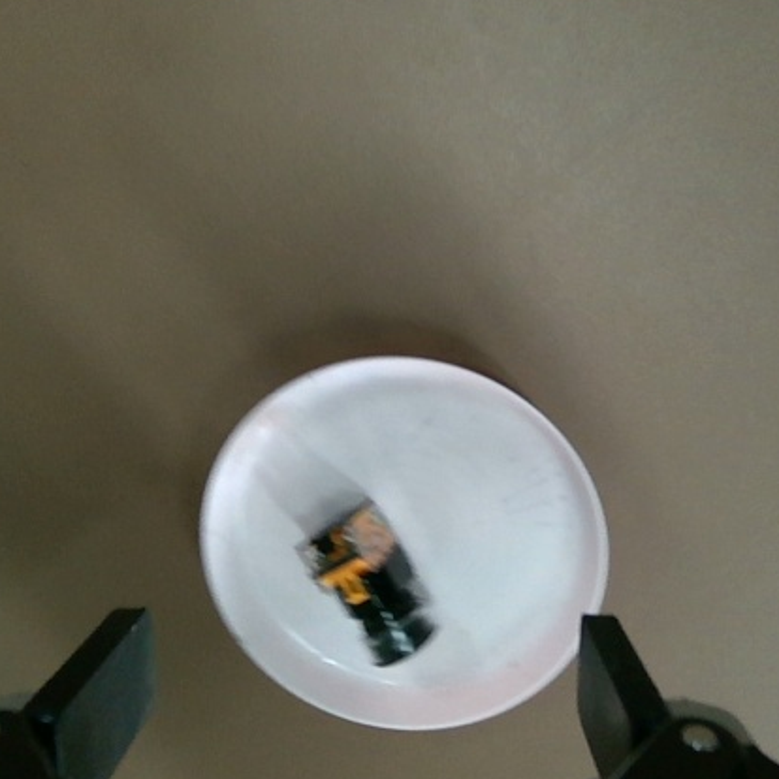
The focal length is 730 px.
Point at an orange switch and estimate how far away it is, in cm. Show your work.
Pixel: (367, 580)
Opposite edges: (332, 523), (417, 650)
Apparent size = √((417 - 332)² + (650 - 523)²) = 153 px
Real size ≈ 6.8 cm
Distance from the camera = focal length · real size / apparent size = 730 · 6.8 / 153 = 32.4 cm
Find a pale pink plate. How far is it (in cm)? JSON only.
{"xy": [510, 475], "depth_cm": 33.7}
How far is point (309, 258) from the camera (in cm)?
32.7
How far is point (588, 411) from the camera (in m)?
0.330
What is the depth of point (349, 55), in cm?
30.7
